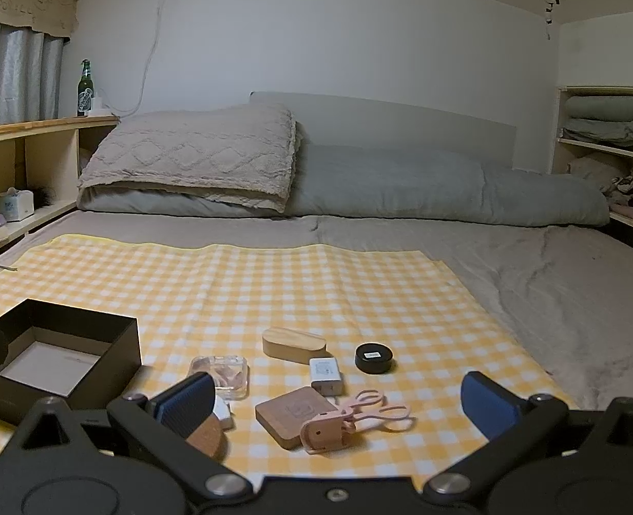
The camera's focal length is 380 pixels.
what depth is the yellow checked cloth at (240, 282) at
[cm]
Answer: 72.1 cm.
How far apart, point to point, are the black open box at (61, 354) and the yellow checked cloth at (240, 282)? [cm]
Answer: Around 36.5 cm, point to point.
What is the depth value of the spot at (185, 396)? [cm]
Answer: I'd say 10.6 cm.
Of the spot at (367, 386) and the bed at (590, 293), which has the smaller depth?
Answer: Looks like the spot at (367, 386).
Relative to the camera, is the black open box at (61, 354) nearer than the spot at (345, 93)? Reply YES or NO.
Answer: YES.
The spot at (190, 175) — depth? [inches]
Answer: Roughly 43.9 in.
